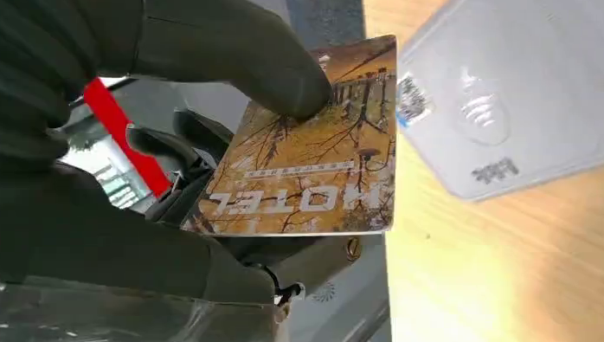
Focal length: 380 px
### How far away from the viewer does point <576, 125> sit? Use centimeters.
14.1 centimeters

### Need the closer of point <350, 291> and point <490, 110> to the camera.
Point <490, 110>

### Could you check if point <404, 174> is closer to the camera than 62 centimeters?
Yes

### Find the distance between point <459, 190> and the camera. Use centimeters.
20.4 centimeters

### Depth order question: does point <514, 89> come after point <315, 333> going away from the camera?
No

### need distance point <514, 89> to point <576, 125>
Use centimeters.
2.8 centimeters

